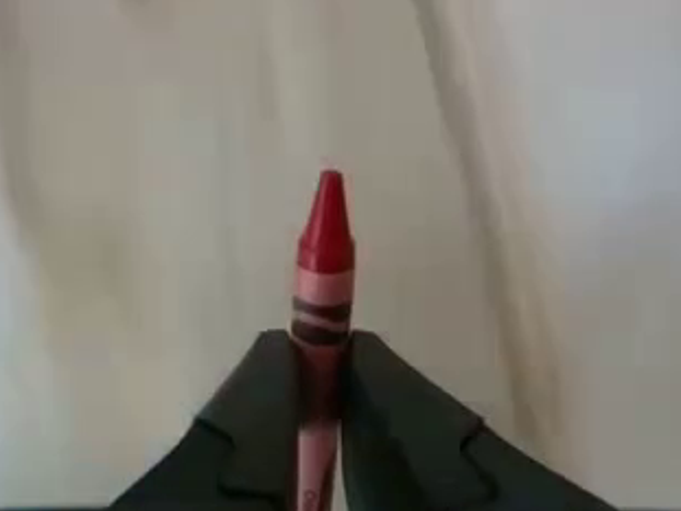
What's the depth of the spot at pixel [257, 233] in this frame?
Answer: 6.6in.
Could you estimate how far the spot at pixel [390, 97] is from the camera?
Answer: 6.3in.
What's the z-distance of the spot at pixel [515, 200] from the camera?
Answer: 6.1in.
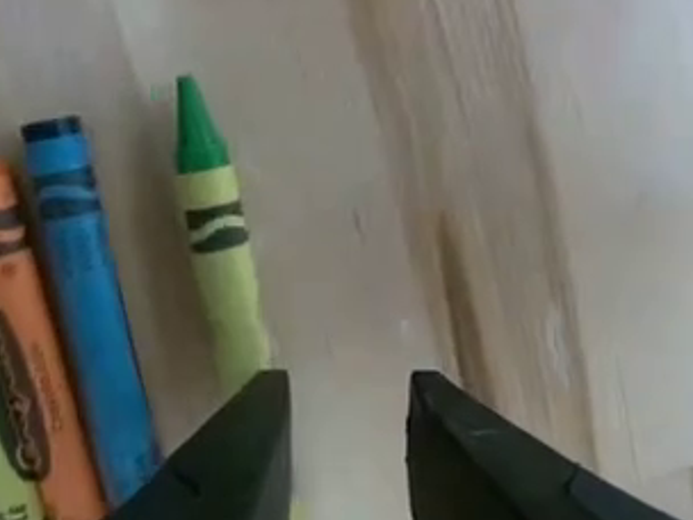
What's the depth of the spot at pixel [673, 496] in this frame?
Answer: 5.4in.
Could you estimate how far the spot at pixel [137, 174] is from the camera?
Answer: 4.3in.
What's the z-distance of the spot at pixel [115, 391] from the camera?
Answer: 4.1in.
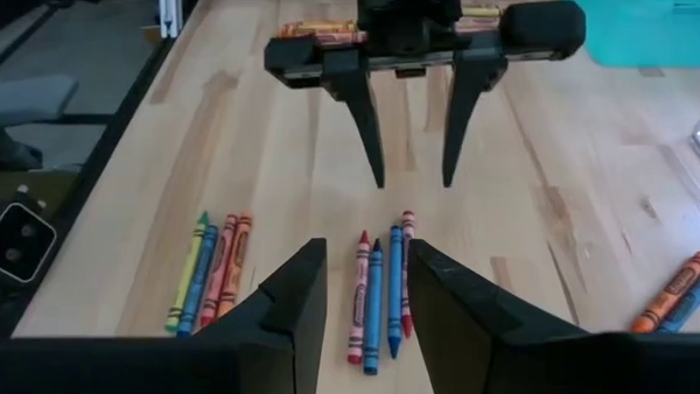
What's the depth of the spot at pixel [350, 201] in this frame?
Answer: 11.9in.
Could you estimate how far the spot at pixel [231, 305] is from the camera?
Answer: 9.6in.
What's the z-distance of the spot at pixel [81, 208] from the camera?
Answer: 11.8in.
